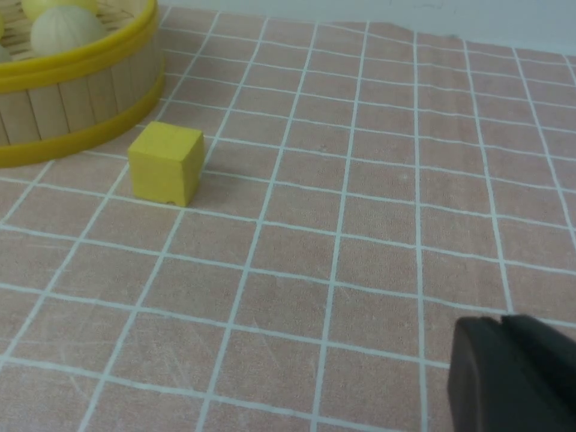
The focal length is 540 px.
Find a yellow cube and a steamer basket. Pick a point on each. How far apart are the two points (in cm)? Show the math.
Yellow cube: pixel (165, 152), depth ≈ 31.5 cm
Steamer basket: pixel (18, 113), depth ≈ 33.2 cm
Offset across the image ≈ 9.6 cm
Depth offset = 33.2 − 31.5 = 1.7 cm
Distance = √(offset across the image² + depth offset²) = √(9.6² + 1.7²) = 9.7 cm
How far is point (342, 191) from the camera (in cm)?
35.8
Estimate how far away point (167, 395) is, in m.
0.244
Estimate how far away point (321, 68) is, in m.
0.486
